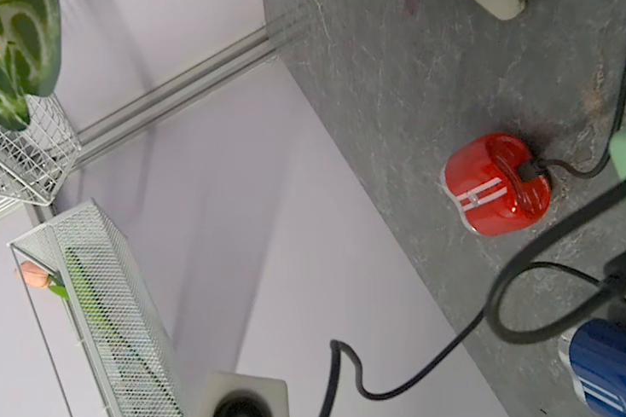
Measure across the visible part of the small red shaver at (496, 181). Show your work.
Physical size ≈ 5.4 cm
Edges: (476, 140), (520, 229)
Apparent size = √((520 - 476)² + (229 - 140)²) = 99 px
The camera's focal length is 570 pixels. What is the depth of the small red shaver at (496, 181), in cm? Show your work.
Distance from the camera = focal length × physical size / apparent size = 570 × 5.4 / 99 = 31.1 cm
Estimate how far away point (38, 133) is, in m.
0.74
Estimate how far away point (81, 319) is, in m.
0.62
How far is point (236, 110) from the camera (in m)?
0.81
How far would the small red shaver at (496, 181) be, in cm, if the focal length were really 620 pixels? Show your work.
Distance from the camera = focal length × physical size / apparent size = 620 × 5.4 / 99 = 33.8 cm
